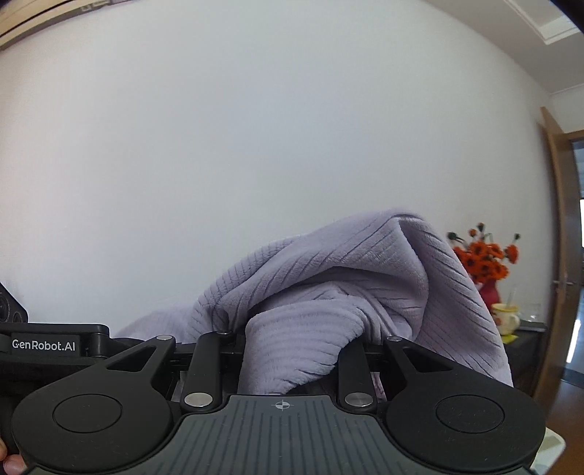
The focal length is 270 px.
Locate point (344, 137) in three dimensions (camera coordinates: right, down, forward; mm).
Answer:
(192, -356, 752)

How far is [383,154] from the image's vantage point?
78.1cm

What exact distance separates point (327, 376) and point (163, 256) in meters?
0.660

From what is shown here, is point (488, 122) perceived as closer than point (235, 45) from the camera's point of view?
No

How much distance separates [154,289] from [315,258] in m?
0.658

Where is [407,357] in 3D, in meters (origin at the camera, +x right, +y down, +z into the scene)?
(0.039, 0.031, 0.073)

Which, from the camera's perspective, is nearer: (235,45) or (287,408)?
(287,408)

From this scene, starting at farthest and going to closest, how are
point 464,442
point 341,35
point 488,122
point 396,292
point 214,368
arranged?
point 488,122, point 341,35, point 396,292, point 214,368, point 464,442

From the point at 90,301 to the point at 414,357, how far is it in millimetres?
789

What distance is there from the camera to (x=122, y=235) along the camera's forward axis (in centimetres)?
63.3

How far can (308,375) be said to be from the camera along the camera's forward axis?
76 millimetres

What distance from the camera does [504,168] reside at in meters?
0.933

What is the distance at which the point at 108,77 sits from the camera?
59.7 centimetres

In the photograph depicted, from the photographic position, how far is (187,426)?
4.8cm

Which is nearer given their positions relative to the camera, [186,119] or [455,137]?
[186,119]

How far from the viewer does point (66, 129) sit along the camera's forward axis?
57.9 centimetres

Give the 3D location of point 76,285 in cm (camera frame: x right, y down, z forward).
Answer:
(-57.0, 8.5, 60.5)

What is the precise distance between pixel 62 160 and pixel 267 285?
860 millimetres

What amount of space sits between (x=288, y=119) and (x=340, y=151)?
0.180 metres

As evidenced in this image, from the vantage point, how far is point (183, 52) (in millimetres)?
644

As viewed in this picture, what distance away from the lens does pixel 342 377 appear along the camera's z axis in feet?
0.218

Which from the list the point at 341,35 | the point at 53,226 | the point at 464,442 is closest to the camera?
the point at 464,442

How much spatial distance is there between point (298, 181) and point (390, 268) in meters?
0.664
